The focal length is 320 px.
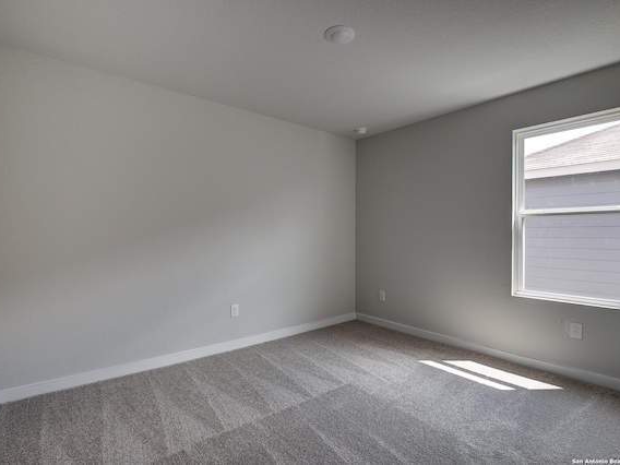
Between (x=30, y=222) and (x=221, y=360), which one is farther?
(x=221, y=360)

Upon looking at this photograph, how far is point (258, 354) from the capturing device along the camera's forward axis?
3.17m

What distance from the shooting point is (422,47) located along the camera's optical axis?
7.15 ft

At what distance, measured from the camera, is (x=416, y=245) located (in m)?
3.74

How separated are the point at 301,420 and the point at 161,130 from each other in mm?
2628

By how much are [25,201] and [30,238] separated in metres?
0.27

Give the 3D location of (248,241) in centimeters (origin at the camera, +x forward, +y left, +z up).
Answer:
(346, 66, -10)

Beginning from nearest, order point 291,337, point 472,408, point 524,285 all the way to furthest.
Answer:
point 472,408 < point 524,285 < point 291,337

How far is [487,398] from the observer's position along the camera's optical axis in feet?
7.57

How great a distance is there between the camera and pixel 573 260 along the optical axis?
8.74ft

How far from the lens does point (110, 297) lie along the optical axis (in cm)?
267

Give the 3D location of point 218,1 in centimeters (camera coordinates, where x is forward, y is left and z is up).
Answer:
(180, 51, 129)

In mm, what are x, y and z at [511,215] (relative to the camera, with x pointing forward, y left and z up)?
(2955, -1894, 158)

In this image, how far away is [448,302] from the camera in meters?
3.43

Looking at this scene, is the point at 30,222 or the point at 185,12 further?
the point at 30,222

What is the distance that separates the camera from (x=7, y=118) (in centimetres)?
228

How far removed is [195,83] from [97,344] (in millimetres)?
2306

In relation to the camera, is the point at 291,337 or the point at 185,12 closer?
the point at 185,12

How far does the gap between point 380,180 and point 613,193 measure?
89.2 inches

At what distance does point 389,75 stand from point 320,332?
2.85m

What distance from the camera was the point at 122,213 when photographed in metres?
2.72

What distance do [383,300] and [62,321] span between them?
10.8 feet

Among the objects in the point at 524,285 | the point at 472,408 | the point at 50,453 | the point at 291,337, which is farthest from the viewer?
the point at 291,337
